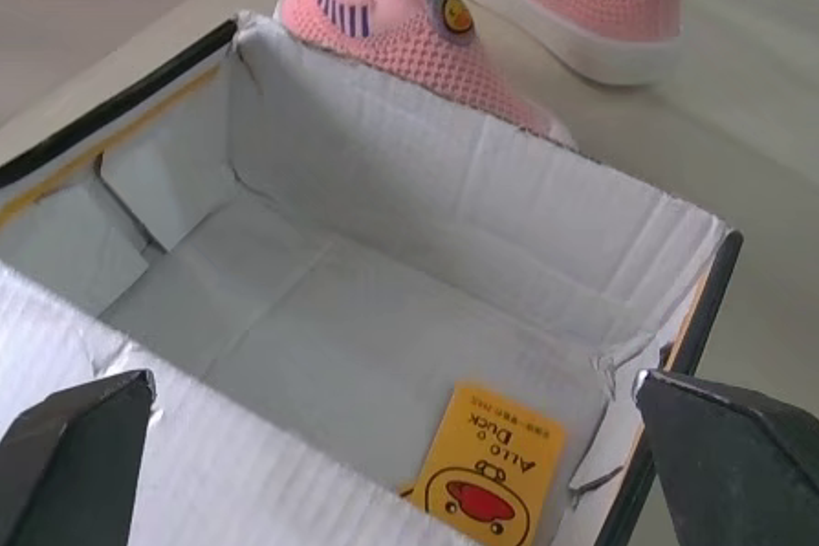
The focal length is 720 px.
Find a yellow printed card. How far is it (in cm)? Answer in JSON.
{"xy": [493, 455], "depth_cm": 22.3}
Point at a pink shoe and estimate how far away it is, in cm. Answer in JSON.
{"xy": [600, 2], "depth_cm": 34.1}
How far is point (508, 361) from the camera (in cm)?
24.5
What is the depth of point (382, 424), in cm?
23.1
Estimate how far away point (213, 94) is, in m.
0.246
